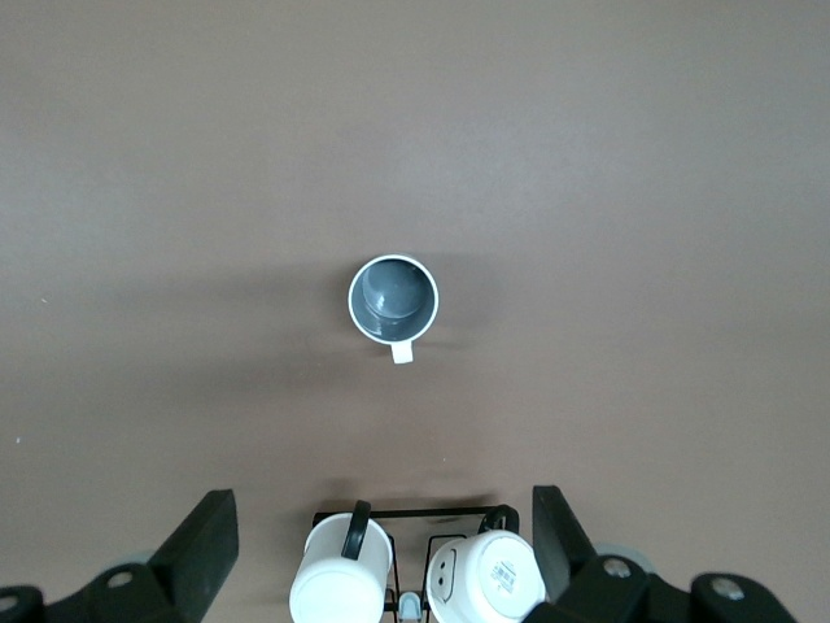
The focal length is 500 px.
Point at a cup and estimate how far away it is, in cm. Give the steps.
Pixel: (393, 292)
Edges: (366, 335), (427, 271)
Span in the image = sqrt((427 - 366)**2 + (335 - 271)**2) = 88 px
True span ~ 9.7 cm
Depth = focal length * true span / span in the image = 500 * 9.7 / 88 = 55.1 cm
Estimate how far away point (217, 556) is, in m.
0.135
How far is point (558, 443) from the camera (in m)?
0.597
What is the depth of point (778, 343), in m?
0.575
